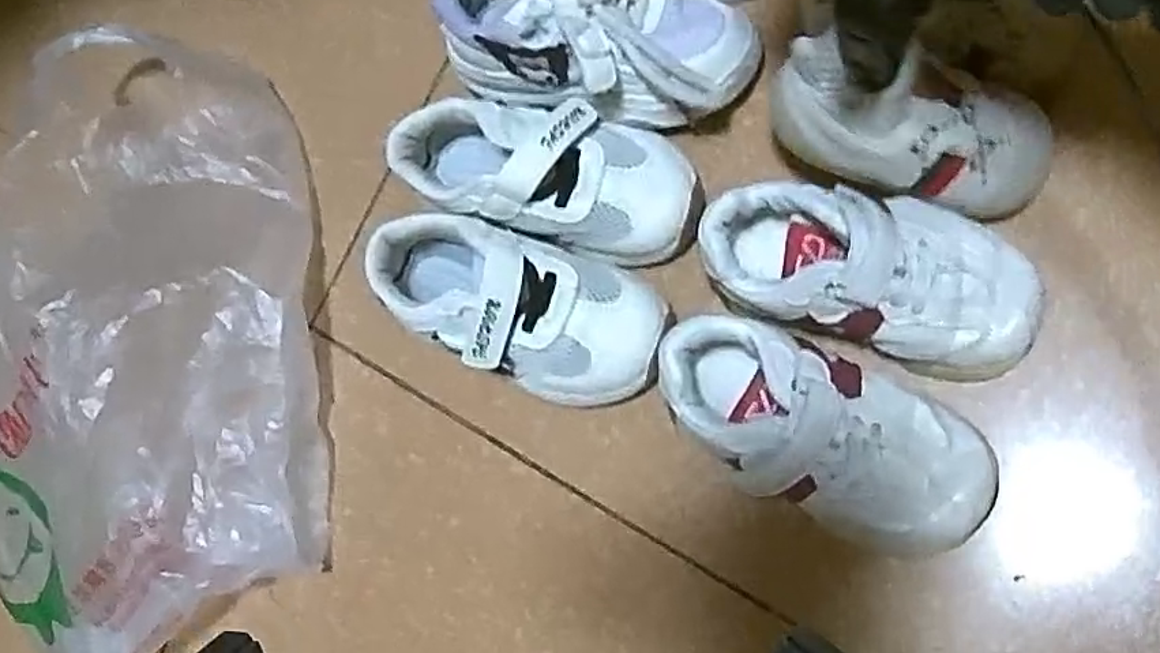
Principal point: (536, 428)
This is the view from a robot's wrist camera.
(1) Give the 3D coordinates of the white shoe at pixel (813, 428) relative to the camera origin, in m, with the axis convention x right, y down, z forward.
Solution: (0.121, 0.010, 0.412)
